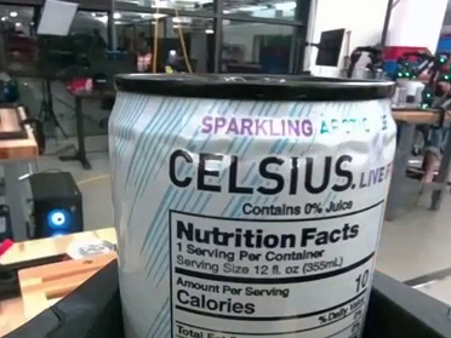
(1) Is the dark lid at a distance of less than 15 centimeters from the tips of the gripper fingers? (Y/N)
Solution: Y
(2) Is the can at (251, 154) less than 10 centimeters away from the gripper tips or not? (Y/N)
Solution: Y
